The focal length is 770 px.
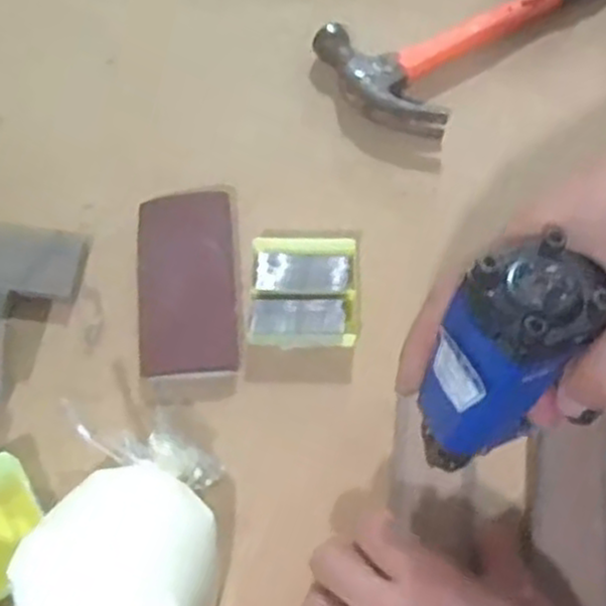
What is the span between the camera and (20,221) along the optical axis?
0.485 meters

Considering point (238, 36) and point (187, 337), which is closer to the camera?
point (187, 337)

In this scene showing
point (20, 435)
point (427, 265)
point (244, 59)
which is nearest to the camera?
point (20, 435)

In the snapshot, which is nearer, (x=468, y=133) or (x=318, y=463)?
(x=318, y=463)

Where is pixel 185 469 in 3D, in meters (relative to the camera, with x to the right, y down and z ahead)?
(-0.062, 0.088, 0.401)

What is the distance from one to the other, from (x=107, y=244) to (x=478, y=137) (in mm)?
248

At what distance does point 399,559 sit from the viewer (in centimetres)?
33.8

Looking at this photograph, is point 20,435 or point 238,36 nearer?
point 20,435

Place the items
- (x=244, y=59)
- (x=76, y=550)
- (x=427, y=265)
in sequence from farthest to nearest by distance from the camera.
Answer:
(x=244, y=59)
(x=427, y=265)
(x=76, y=550)

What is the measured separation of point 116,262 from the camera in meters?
0.474

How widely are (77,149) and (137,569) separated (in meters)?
0.279

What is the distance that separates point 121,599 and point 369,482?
146 mm

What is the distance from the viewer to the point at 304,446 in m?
0.431

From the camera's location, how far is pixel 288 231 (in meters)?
0.482

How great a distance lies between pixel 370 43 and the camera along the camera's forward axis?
0.557 meters

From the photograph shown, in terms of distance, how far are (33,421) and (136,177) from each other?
16.6cm

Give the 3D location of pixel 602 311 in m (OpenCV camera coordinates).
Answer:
(0.099, 0.003, 0.259)

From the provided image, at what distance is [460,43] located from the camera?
1.698 ft

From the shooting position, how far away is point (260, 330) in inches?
17.27

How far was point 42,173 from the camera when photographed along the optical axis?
50.0 centimetres

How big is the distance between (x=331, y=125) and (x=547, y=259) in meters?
0.274

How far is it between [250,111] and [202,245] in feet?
0.378

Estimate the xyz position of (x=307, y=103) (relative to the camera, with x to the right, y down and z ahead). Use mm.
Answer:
(3, -132, 523)
